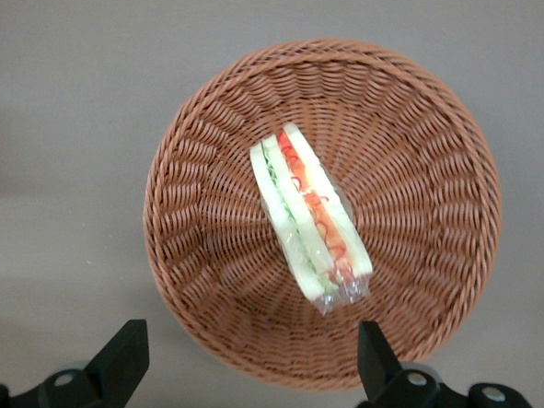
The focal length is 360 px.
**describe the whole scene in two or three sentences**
a round woven basket in reddish brown rests on a plain grey surface, seen from above. inside it is a sandwich in clear wrap, with white bread and red and green filling showing. two black gripper fingers poke in from the bottom left and bottom right.

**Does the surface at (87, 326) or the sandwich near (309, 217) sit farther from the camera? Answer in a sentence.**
Between the surface at (87, 326) and the sandwich near (309, 217), the object deeper in the scene is the surface at (87, 326).

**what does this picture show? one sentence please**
a wrapped sandwich sits in a round brown wicker basket on a plain grey surface, with black gripper fingers at the bottom edge.

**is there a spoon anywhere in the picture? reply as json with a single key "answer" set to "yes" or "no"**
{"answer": "no"}

